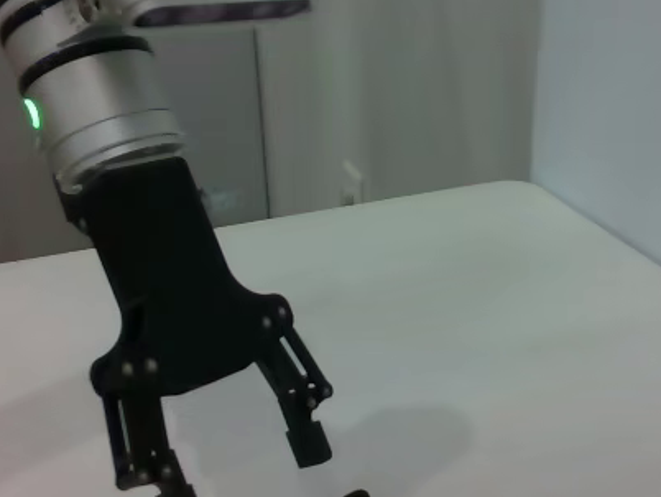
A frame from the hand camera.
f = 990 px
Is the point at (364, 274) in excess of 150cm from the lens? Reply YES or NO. NO.
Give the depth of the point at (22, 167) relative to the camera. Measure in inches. It's 74.1in away.
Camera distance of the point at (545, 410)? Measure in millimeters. Estimated at 550mm.
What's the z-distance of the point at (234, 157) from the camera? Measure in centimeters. Somewhere near 199.2cm.
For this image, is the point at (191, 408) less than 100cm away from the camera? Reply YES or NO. YES.
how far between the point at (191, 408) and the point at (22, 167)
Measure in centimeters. My estimate is 142.7cm.
